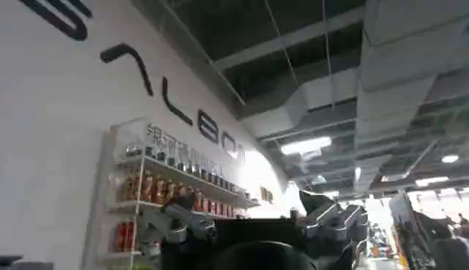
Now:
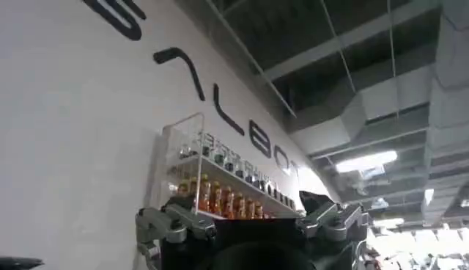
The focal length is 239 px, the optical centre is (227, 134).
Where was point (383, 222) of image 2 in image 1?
hidden
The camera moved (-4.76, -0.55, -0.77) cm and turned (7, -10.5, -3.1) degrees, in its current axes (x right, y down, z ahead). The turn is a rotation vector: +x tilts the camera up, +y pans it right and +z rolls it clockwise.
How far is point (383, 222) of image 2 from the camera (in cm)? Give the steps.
In image 1: hidden, so can't triangulate
Estimated depth ~ 608.2 cm
